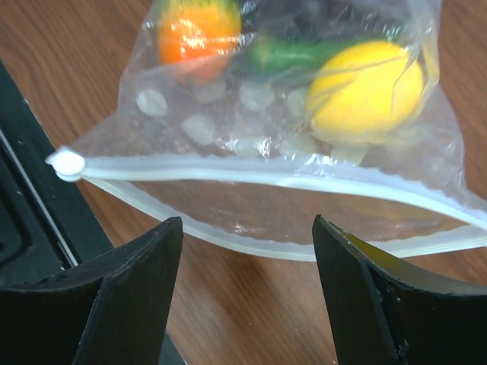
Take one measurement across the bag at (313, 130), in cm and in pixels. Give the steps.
Real size ≈ 31.0 cm
Edge pixels: (91, 130), (459, 130)
Apparent size = 459 - 91 = 368 px
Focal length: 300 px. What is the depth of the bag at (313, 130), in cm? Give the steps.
Depth = focal length * real size / apparent size = 300 * 31.0 / 368 = 25.3 cm
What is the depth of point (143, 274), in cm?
9.5
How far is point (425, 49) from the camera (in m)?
0.27
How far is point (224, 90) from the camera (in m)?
0.24
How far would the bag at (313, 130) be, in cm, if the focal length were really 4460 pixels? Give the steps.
Depth = focal length * real size / apparent size = 4460 * 31.0 / 368 = 375.7 cm
